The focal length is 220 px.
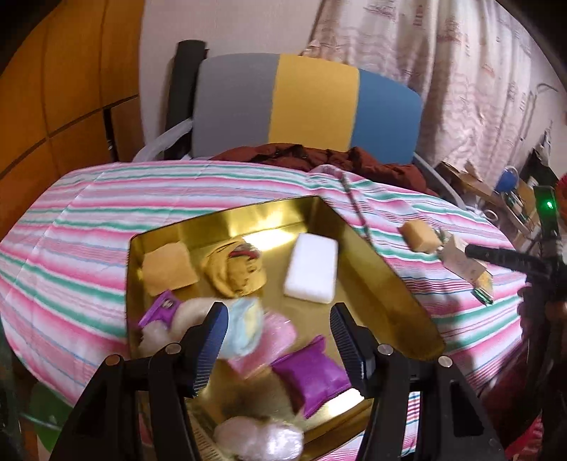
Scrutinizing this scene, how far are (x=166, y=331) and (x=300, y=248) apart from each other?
0.187m

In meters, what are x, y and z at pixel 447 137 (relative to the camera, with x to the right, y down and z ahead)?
(0.888, -0.582, 0.777)

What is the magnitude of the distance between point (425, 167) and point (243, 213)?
0.994 meters

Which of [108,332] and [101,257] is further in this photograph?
[101,257]

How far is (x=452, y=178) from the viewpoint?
0.816m

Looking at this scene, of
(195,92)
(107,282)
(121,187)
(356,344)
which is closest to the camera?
(356,344)

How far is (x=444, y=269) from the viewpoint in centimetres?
32.7

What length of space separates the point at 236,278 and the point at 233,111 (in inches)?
35.90

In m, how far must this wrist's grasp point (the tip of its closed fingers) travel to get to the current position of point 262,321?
0.052

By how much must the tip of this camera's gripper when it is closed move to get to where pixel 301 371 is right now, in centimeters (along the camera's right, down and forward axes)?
(1.9, 7.0, 3.3)

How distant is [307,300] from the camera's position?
246mm

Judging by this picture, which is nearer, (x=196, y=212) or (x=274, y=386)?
(x=274, y=386)

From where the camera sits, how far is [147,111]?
1.024 meters

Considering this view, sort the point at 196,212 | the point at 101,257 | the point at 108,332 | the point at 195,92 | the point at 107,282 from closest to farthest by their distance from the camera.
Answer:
the point at 108,332
the point at 107,282
the point at 101,257
the point at 196,212
the point at 195,92

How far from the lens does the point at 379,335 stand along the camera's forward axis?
223 mm

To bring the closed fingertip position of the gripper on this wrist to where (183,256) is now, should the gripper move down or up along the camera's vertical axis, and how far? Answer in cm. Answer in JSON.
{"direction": "up", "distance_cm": 2.4}

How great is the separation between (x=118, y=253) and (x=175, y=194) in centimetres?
16.6

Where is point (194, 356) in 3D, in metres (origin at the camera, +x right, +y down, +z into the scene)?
(-0.032, 0.041, 0.071)

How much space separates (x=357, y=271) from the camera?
0.922ft

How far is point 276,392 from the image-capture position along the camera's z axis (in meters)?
0.174

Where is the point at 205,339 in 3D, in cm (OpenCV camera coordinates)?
(-3.1, 3.8, 8.1)

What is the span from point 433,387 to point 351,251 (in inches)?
9.49

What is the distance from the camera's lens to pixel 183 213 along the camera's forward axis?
1.129 ft

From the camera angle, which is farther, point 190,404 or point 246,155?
point 246,155

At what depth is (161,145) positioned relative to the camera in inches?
25.33

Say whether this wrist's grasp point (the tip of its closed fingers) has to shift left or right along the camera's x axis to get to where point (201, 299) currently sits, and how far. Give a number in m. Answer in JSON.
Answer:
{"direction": "left", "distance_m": 0.063}

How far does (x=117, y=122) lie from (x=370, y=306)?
1361mm
